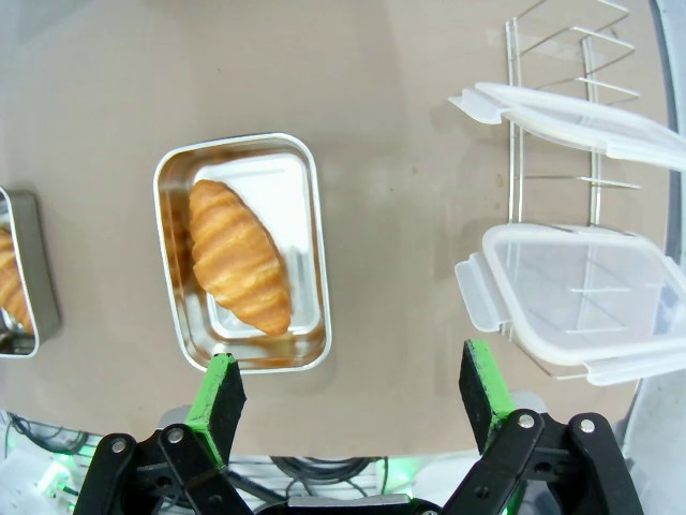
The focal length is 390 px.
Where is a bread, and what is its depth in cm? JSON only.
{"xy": [239, 267], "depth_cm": 29.5}
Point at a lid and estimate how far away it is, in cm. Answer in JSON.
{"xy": [586, 294], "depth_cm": 24.9}
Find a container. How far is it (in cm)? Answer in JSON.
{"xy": [19, 220], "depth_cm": 28.7}
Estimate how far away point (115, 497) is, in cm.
6.6
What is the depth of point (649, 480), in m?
1.148
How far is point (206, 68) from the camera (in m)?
0.303
